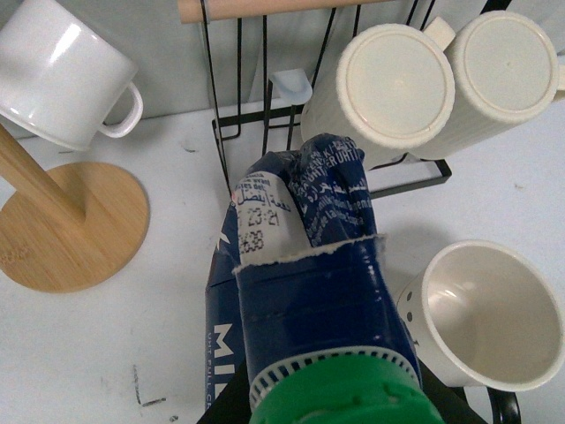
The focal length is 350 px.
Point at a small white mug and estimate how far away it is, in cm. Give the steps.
Position in the image: (387, 94)
Edge pixels: (341, 54), (438, 131)
Apparent span = sqrt((438 - 341)^2 + (131 - 54)^2) = 124 px
Actual span ≈ 7.2 cm
Distance = focal length * actual span / apparent span = 350 * 7.2 / 124 = 20.3 cm
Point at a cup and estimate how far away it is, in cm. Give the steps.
Position in the image: (64, 77)
Edge pixels: (27, 129), (100, 37)
Apparent span = sqrt((100 - 27)^2 + (129 - 37)^2) = 117 px
Actual span ≈ 6.7 cm
Distance = focal length * actual span / apparent span = 350 * 6.7 / 117 = 20.0 cm
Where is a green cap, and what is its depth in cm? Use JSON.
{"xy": [350, 389], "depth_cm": 4.9}
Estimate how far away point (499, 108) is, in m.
0.217
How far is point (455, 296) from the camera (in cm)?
30.3
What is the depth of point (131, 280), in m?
0.300
